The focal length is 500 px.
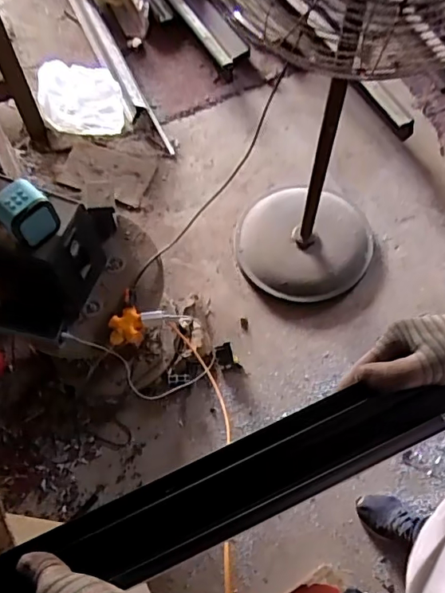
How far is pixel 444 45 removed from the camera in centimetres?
156.9

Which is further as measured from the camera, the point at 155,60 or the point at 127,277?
the point at 155,60

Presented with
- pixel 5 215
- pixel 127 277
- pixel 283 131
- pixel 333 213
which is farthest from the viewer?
pixel 283 131

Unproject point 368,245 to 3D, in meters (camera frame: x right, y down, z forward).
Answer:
(0.450, -0.123, 1.614)

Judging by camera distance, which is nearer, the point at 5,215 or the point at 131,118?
the point at 5,215

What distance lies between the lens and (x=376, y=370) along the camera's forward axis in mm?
429

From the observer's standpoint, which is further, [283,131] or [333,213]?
[283,131]

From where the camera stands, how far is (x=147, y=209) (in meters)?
1.721

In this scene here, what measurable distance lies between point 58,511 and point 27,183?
0.857 meters

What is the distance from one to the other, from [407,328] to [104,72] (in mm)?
1682

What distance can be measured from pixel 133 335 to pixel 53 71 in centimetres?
116.1

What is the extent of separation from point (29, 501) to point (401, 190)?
1506 millimetres

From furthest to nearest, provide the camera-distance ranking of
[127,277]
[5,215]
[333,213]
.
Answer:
[333,213]
[127,277]
[5,215]

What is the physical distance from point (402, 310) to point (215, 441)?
70.9cm

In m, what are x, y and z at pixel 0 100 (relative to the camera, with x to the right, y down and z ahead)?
(-0.697, -0.568, 1.767)

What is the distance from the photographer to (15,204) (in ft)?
3.040

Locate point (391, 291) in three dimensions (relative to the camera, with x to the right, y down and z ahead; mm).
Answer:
(523, 12, 1582)

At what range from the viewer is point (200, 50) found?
200.9 cm

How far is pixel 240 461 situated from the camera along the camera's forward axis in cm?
40.3

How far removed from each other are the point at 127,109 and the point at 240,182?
460mm

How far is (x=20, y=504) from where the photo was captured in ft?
4.254

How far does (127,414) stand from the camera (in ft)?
4.548

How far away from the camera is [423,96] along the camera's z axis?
1907mm
